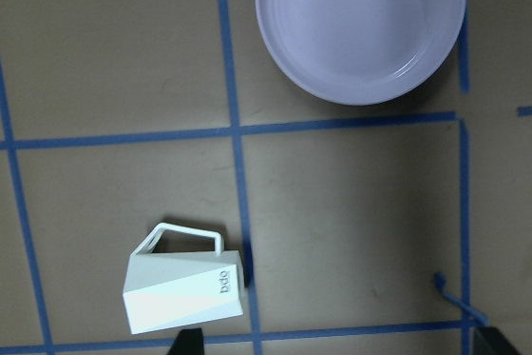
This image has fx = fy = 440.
how much do we shift the wrist sideways to center the fingers on the plate near (359, 21)
[cm] A rough figure will do.
Right: 4 cm
Going 20 cm along the direction the fingers point: short of the plate near (359, 21) still?
Yes
